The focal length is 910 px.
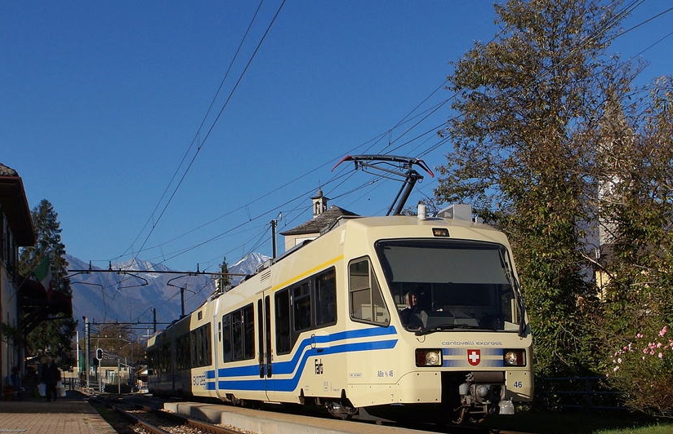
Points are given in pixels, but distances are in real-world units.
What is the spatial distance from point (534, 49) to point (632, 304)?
12439mm

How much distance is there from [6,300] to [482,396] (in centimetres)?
2453

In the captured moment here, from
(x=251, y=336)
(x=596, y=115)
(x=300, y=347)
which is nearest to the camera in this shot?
(x=300, y=347)

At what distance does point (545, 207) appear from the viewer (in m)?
21.1

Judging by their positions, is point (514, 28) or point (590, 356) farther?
point (514, 28)

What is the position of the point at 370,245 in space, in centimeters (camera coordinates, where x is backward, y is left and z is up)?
(-1255, -46, -39)

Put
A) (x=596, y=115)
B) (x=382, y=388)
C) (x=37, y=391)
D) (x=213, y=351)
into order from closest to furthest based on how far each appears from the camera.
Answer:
(x=382, y=388) → (x=213, y=351) → (x=596, y=115) → (x=37, y=391)

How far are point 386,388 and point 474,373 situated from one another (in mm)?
1177

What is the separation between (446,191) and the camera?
97.0 ft

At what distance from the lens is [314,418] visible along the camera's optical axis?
14873mm

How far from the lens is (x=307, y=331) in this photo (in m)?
14.5

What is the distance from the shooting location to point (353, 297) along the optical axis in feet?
41.7

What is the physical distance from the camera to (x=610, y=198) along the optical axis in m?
21.3

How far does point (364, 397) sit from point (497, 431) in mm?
1916

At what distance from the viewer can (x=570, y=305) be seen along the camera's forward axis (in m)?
19.9

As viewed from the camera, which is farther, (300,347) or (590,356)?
(590,356)

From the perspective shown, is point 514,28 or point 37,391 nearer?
point 514,28

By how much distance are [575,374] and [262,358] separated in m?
6.56

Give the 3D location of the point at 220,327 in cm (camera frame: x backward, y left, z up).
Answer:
(-2178, 281, -268)

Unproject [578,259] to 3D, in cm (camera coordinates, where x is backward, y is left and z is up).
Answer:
(-2182, -572, -100)

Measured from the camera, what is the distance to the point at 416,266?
1249cm

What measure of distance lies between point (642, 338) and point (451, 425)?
10.9 ft

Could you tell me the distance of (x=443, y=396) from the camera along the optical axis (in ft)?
39.7
